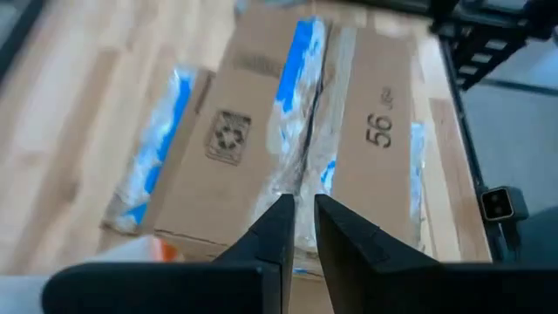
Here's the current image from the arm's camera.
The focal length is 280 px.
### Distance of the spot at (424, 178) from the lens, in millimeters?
Maybe 448 mm.

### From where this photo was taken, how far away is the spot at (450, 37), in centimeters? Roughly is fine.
Its depth is about 61 cm.

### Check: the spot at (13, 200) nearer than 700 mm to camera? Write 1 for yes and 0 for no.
1

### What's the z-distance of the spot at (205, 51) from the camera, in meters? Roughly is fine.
Around 0.48 m.

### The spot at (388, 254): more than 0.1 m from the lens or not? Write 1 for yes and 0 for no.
0

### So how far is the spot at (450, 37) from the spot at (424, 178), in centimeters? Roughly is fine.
My estimate is 36 cm.

